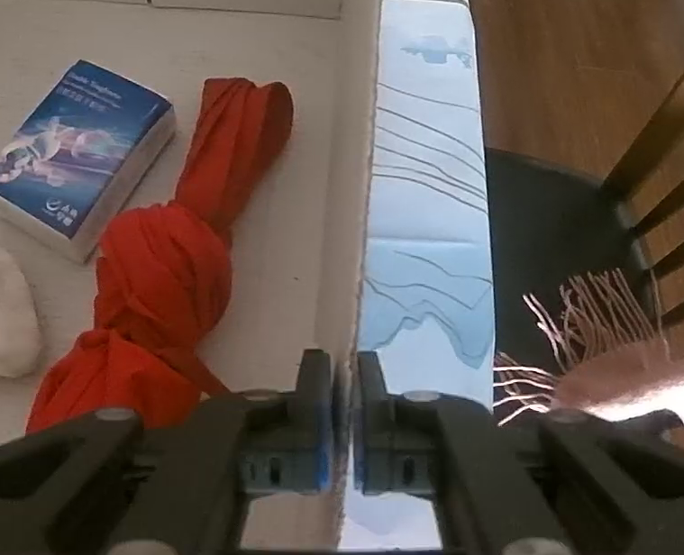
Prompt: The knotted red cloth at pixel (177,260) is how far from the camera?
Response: Approximately 21.8 cm.

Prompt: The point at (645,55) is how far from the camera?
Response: Approximately 134.3 cm.

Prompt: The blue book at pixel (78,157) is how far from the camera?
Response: Approximately 24.7 cm.

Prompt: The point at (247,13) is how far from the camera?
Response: Approximately 31.8 cm.

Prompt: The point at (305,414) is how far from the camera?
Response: Approximately 10.4 cm.

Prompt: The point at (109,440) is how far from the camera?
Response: Approximately 8.1 cm.

